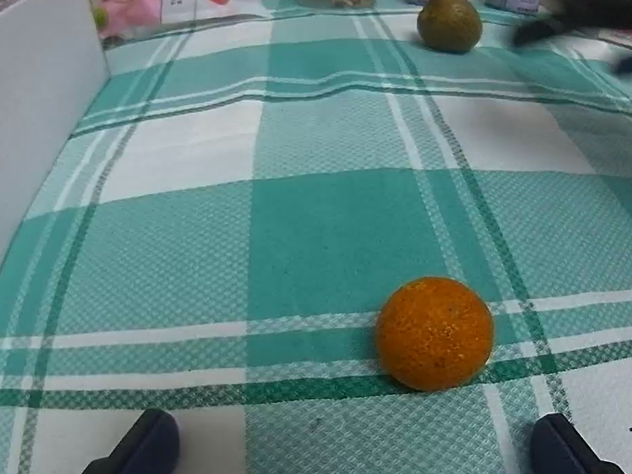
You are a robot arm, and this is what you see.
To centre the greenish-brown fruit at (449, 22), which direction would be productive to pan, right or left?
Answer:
right
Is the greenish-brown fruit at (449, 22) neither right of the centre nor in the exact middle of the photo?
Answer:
no
